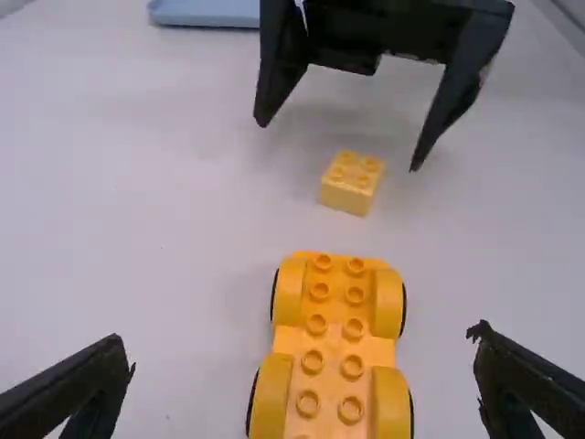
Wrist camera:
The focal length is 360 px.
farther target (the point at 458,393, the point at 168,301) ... The point at 168,301
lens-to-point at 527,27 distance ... 0.439 m
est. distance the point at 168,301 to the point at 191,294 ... 0.012 m
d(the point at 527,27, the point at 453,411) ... 0.483 m
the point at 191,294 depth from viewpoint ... 0.188 m
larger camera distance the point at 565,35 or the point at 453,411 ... The point at 565,35
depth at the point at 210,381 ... 0.159 m
